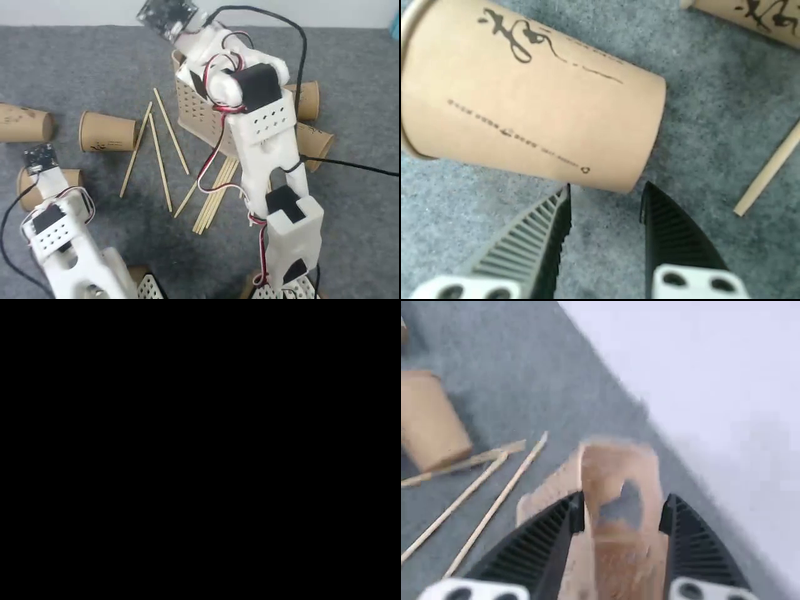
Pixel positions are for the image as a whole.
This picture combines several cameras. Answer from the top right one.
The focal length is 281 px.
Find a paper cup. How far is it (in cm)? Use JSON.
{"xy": [538, 105], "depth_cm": 9.5}
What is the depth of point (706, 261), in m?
0.08
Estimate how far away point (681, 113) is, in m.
0.15
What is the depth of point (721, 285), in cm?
7.4
